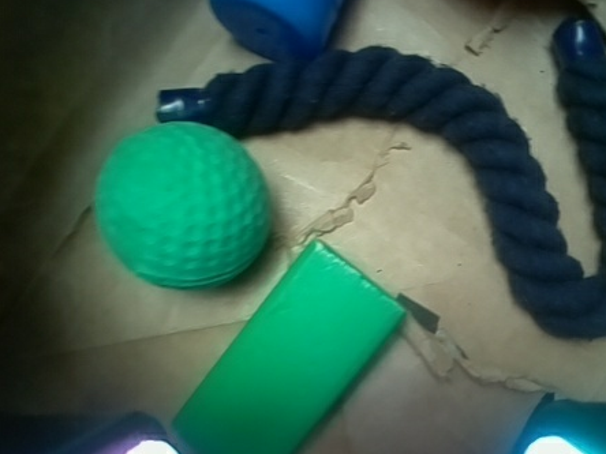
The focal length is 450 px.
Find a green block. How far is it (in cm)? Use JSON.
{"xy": [288, 363], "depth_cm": 11.1}
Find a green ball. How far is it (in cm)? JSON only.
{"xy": [182, 203], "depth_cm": 9.5}
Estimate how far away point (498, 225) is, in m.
0.124
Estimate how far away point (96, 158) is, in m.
0.130
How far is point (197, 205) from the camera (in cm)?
9.6
